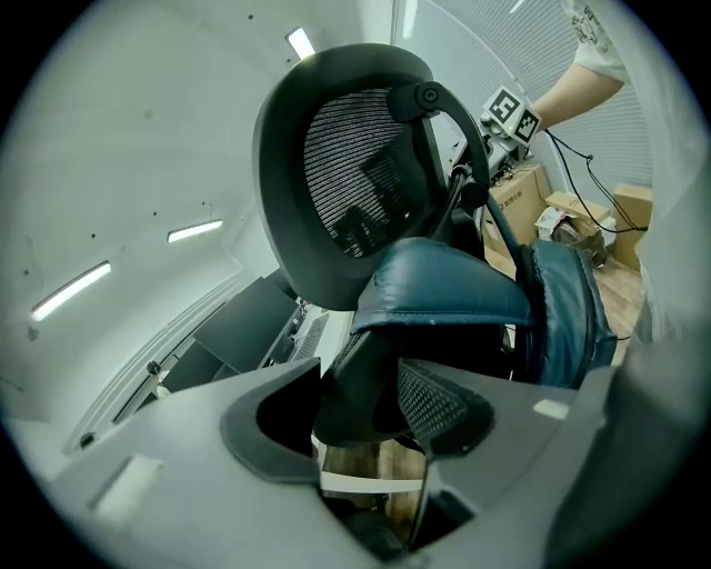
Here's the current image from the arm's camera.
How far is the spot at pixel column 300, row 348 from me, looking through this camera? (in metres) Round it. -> Around 0.81 metres
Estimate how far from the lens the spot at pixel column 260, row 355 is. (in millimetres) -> Around 645 millimetres
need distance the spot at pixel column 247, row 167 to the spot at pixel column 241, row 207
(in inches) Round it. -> Around 36 inches
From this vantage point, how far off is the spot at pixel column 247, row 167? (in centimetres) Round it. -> Around 251 centimetres
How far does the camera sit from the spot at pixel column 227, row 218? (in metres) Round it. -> Around 3.17 metres
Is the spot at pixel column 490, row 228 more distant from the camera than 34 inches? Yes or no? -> Yes
